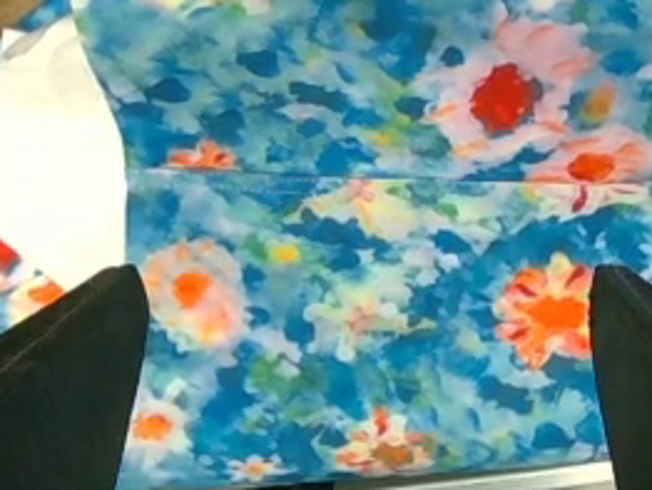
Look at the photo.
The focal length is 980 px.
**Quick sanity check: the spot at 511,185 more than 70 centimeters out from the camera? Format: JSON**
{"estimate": false}

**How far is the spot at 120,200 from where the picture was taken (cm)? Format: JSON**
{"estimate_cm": 32.3}

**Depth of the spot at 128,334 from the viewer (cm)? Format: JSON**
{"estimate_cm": 14.3}

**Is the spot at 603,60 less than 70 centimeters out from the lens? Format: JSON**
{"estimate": true}

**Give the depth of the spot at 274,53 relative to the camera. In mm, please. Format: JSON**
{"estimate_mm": 278}

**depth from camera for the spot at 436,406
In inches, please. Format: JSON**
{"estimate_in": 13.1}

